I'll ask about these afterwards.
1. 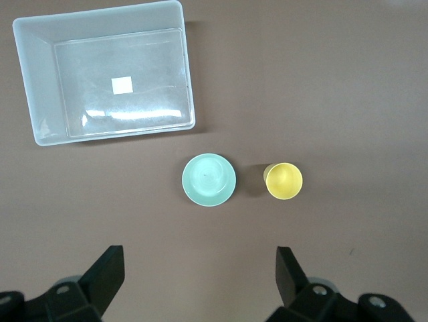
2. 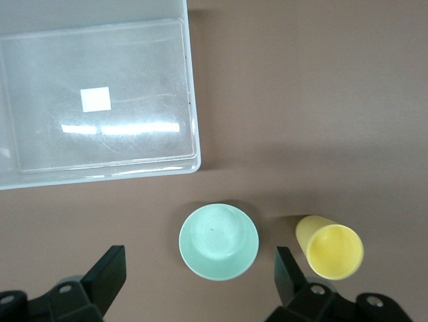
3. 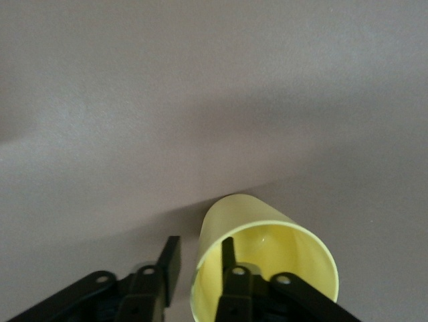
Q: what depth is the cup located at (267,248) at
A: Approximately 19.5 centimetres
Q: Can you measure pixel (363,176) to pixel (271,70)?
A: Approximately 11.2 centimetres
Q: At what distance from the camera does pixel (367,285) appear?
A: Approximately 22.6 centimetres
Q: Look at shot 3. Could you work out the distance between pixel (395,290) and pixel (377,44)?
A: Approximately 20.8 centimetres
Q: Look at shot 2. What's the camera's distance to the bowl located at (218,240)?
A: Approximately 43.1 centimetres
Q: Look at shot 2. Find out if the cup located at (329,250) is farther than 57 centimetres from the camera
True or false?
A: False
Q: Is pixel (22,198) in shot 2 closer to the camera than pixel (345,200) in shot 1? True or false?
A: True
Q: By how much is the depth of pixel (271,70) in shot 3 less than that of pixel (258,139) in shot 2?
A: 23.2 centimetres
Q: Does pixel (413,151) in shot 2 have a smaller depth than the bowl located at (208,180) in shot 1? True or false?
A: True
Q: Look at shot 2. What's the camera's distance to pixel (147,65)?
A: Approximately 40.7 centimetres
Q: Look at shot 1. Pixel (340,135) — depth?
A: Approximately 61.1 centimetres
